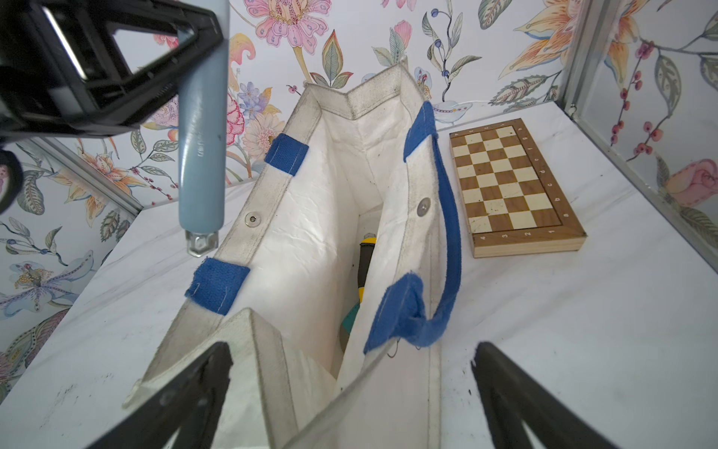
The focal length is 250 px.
To be level with the blue strap at (218, 281), the gripper must still advance 9 centimeters.
Measured from the fingertips, the chequered board at (512, 195) is 36 centimeters away.
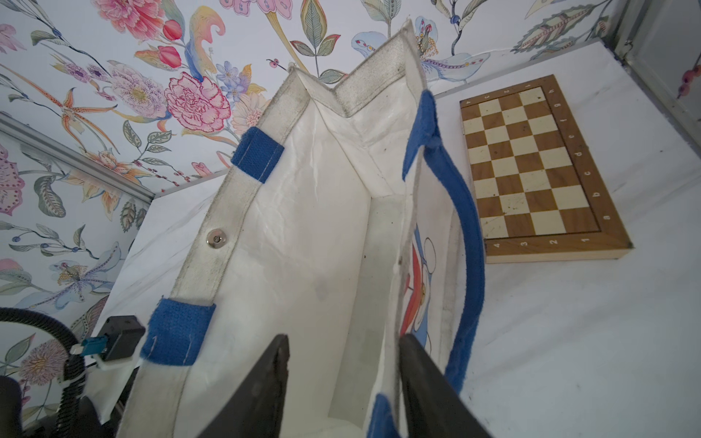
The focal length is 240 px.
To be level with the chequered board at (531, 198), the gripper must still advance 20 centimeters.
Measured from the fingertips, the wooden chessboard at (548, 216) is 29 centimeters away.
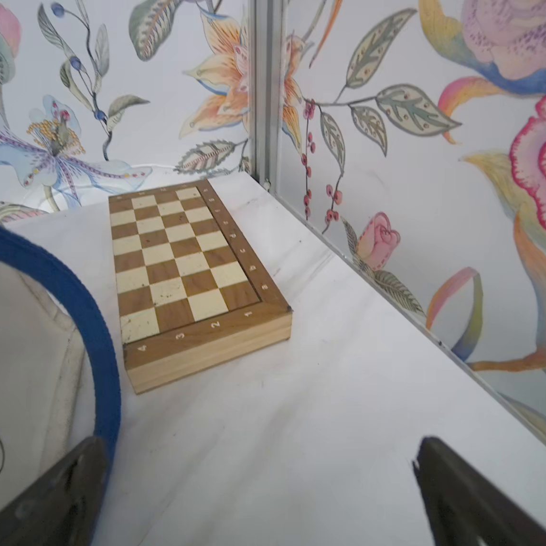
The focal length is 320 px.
To be level with the chequered board at (182, 279), the gripper must still advance 17 centimeters.
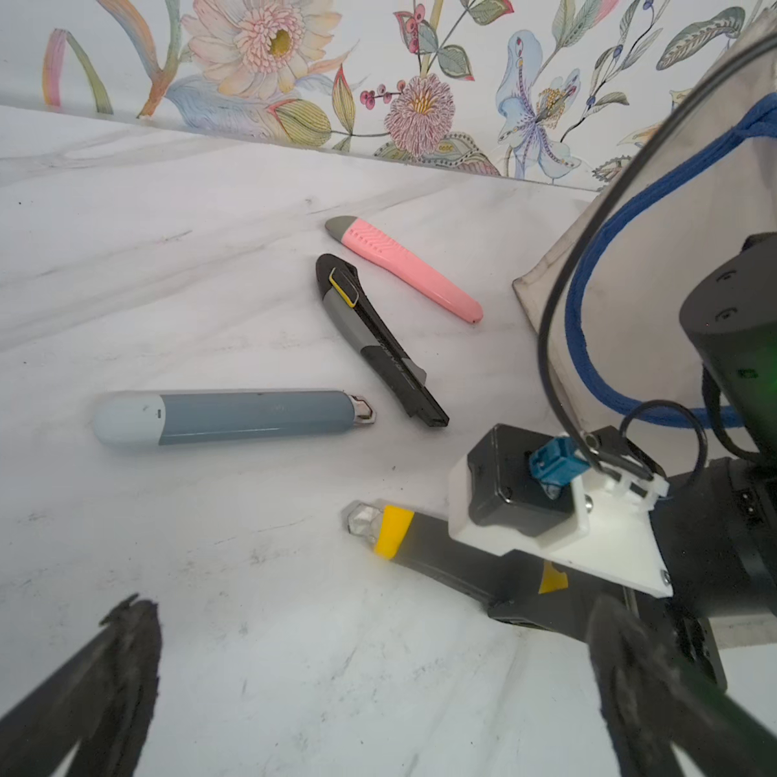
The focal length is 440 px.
To be level with the black-and-grey cutter at (346, 303), the gripper must still advance 25 centimeters.
